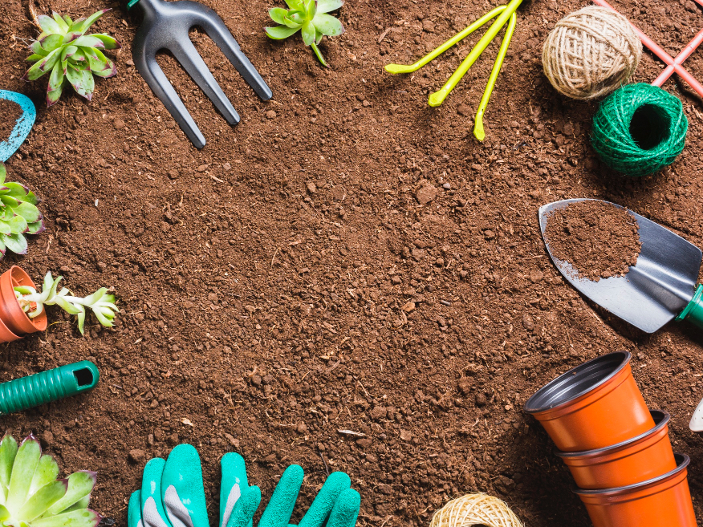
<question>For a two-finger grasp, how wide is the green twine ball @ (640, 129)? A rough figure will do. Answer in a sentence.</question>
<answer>Side to side, the width of the green twine ball @ (640, 129) is about 8 cm.</answer>
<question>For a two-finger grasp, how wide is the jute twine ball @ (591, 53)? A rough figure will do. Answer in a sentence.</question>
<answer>Side to side, the width of the jute twine ball @ (591, 53) is about 8 cm.</answer>
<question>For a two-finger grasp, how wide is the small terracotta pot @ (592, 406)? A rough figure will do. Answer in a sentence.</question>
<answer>Side to side, the width of the small terracotta pot @ (592, 406) is about 9 cm.</answer>
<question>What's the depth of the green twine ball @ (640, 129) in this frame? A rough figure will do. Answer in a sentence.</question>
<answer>The z-distance from the camera to the green twine ball @ (640, 129) is 52 cm.</answer>
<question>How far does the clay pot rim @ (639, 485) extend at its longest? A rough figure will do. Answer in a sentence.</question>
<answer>Judging from the image, the clay pot rim @ (639, 485) is about 9 cm long.</answer>
